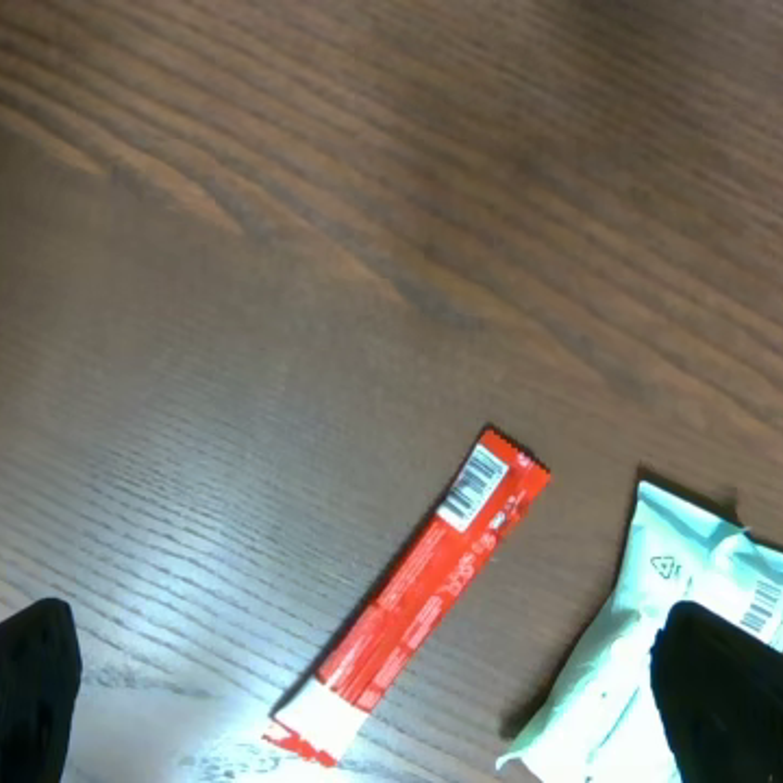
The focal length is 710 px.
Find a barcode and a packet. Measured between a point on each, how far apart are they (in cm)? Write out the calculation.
Barcode: at (481, 475), depth ≈ 28.3 cm
Packet: at (594, 740), depth ≈ 27.0 cm
Difference across the image ≈ 10.9 cm
Depth difference = 28.3 - 27.0 = 1.3 cm
Straight-line distance = √(difference across the image² + depth difference²) = √(10.9² + 1.3²) = 11.0 cm
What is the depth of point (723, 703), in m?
0.08
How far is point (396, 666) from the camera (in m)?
0.28
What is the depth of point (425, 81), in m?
0.28
